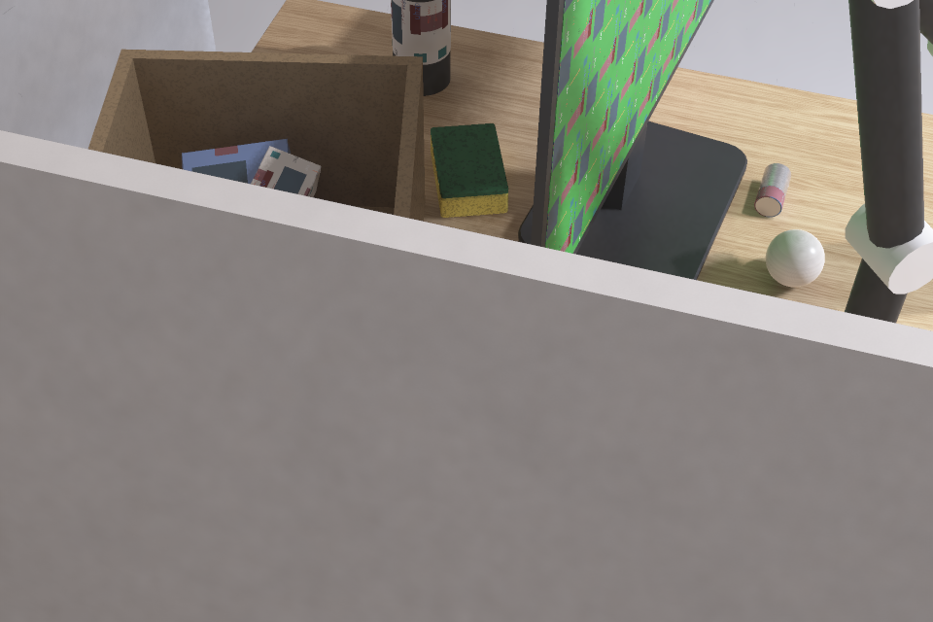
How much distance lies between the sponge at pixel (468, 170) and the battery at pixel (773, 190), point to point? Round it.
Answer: About 0.29 m.
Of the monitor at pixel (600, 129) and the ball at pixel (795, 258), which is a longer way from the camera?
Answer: The ball.
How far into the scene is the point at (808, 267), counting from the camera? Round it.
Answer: About 1.15 m.
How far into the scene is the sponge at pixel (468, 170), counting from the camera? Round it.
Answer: About 1.24 m.
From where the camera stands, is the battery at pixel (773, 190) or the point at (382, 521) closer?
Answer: The point at (382, 521).
